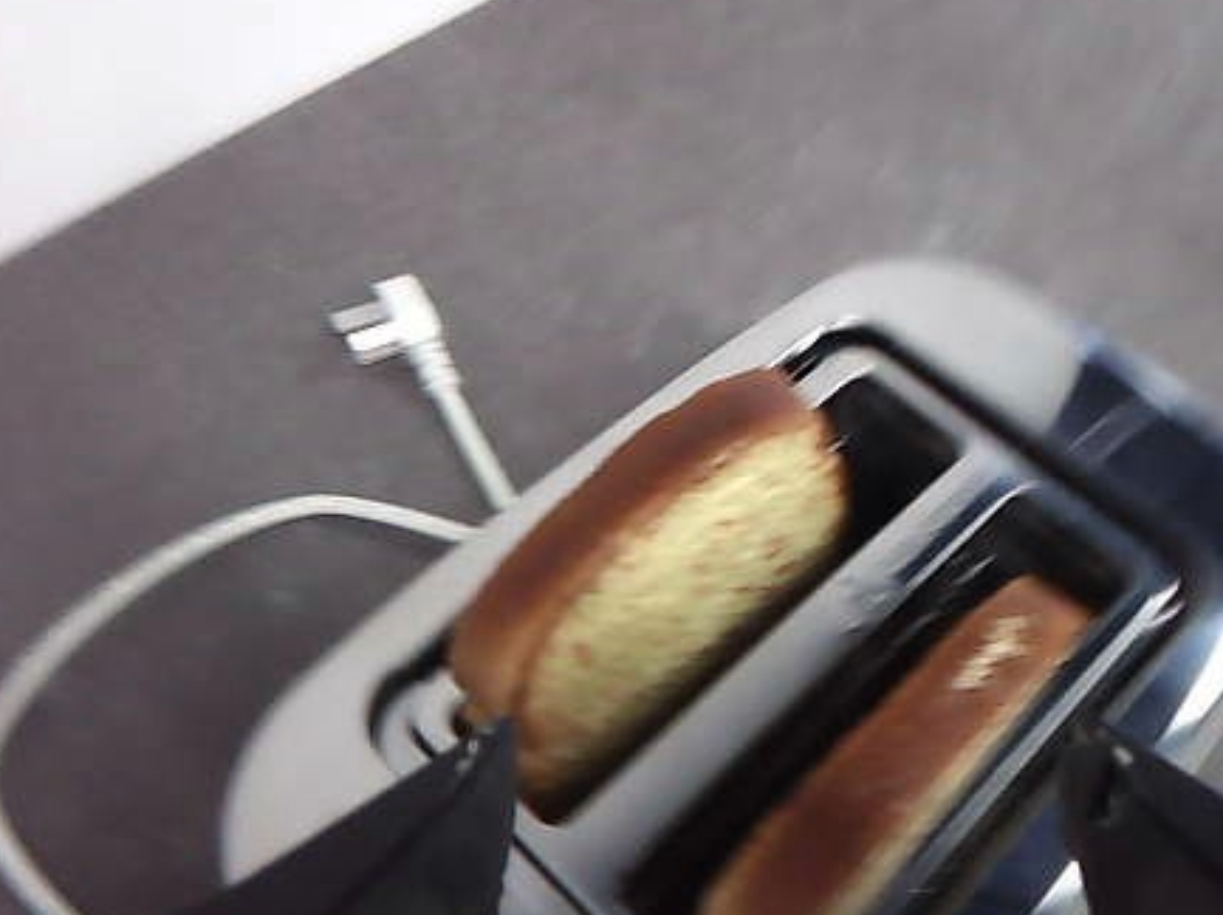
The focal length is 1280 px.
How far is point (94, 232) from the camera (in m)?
0.594
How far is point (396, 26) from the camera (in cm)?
67.0
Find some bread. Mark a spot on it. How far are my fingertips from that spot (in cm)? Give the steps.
Where the fingertips would meet: at (791, 760), depth ≈ 13.3 cm
Bread: at (823, 854), depth ≈ 25.3 cm
Ahead = object depth − fingertip depth = 25.3 − 13.3 = 12.0 cm
Right of the fingertips ≈ 0.6 cm
Down from the fingertips ≈ 4.3 cm
Distance = √(ahead² + right² + down²) = √(12.0² + 0.6² + 4.3²) = 12.8 cm
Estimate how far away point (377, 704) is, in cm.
28.8
